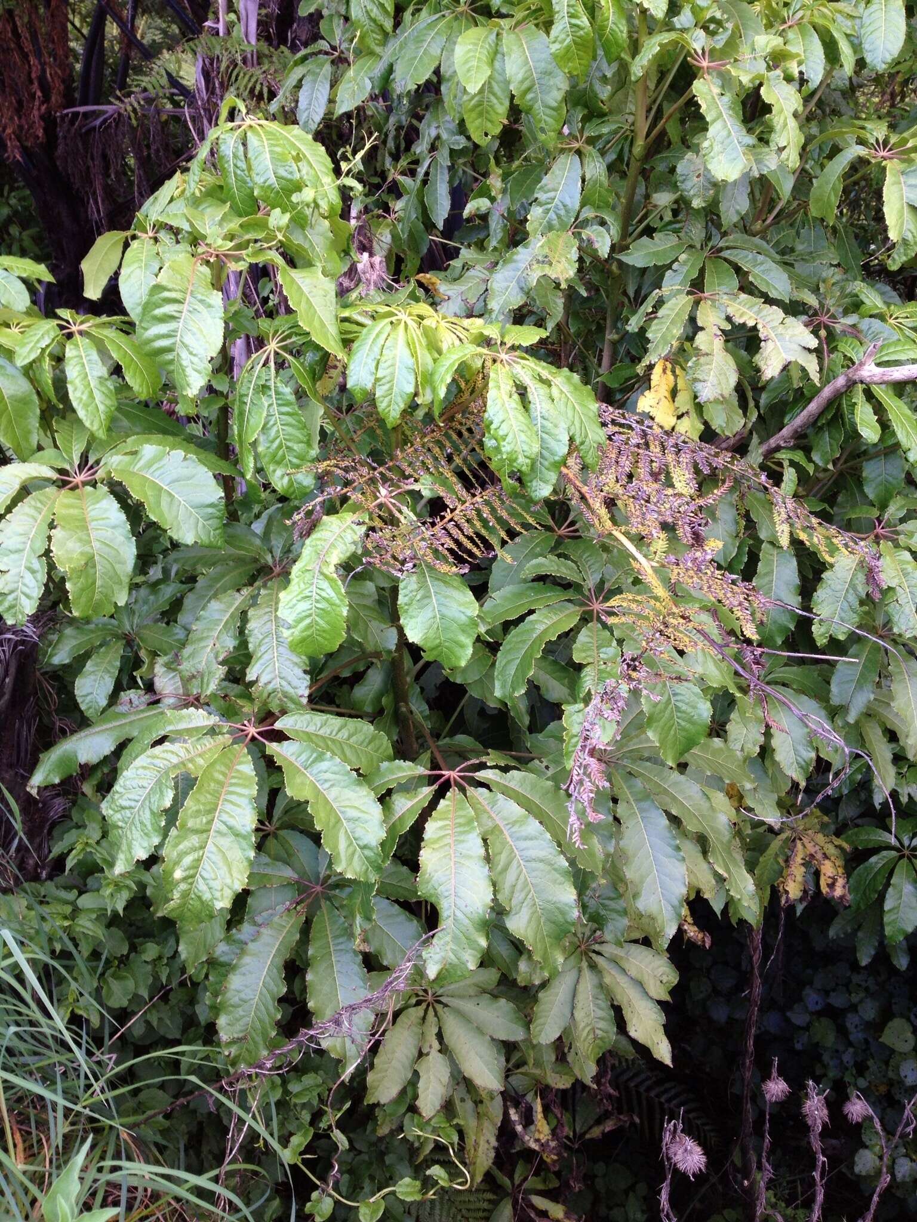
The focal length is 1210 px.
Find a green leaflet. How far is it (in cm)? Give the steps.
Location: (454, 886)
Edges: (454, 788), (459, 974)
Apparent span = sqrt((459 - 454)^2 + (974 - 788)^2) = 186 px
Actual span ≈ 17.0 cm
Depth = focal length * actual span / apparent span = 1210 * 17.0 / 186 = 110.6 cm
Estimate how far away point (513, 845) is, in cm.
114.1
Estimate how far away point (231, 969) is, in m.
1.272
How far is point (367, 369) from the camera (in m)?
1.078
